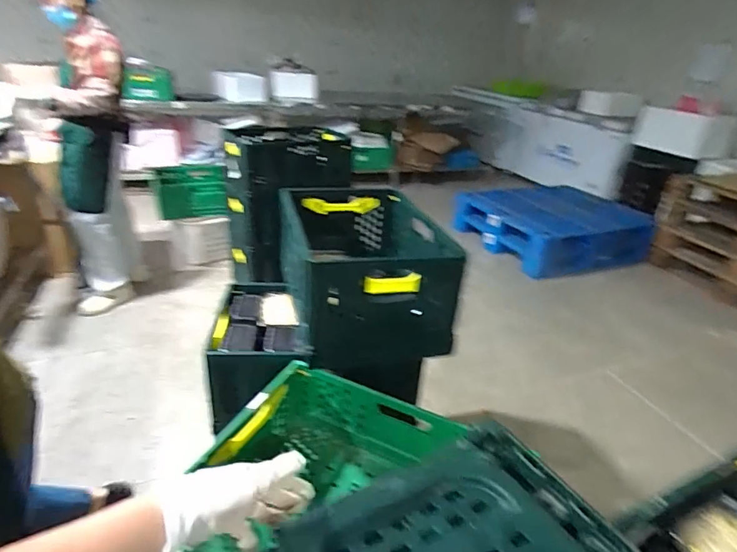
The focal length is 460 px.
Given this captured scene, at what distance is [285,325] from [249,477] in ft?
3.521

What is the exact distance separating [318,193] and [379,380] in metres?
0.720

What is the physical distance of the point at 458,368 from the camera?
225.3 centimetres

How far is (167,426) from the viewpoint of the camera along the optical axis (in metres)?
1.860

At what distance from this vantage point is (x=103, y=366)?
83.15 inches

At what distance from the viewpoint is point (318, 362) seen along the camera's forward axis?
119.8 cm

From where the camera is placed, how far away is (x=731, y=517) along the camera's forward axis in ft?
1.822

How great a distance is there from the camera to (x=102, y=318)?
7.809ft

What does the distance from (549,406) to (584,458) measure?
0.281 m

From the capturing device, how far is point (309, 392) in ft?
3.954

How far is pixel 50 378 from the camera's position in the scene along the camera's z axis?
6.417ft

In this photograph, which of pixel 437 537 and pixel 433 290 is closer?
pixel 437 537

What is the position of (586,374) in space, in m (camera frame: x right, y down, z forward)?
(1.086, 0.489, 2.286)

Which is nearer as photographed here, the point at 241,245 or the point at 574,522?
the point at 574,522

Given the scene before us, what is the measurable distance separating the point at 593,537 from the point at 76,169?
268.8 centimetres

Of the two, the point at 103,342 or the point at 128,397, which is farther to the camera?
the point at 103,342

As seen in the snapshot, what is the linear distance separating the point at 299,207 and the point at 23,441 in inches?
44.25

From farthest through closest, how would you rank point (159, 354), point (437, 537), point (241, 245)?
point (241, 245) → point (159, 354) → point (437, 537)

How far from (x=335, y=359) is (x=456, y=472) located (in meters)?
0.734

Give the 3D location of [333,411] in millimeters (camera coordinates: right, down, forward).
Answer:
(-92, 355, 1202)

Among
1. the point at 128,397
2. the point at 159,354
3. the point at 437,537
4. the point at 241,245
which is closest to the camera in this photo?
the point at 437,537

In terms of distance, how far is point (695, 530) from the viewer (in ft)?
1.768

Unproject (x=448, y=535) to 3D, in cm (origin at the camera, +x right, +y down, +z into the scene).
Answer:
(7.6, 24.6, 43.5)
